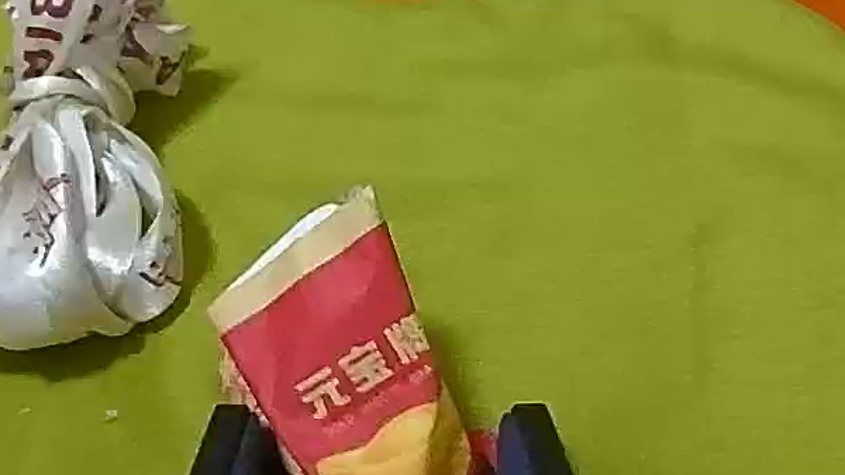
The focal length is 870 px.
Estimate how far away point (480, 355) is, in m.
0.128
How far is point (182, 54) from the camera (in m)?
0.181
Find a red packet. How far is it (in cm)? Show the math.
Location: (364, 409)
Edge pixels: (278, 447), (440, 379)
Size in pixels = √((440 - 278)² + (447 - 379)²) = 176 px
Physical size ≈ 2.2 cm
Distance from the camera = focal length · physical size / size in pixels = 870 · 2.2 / 176 = 10.9 cm
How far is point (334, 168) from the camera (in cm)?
16.3
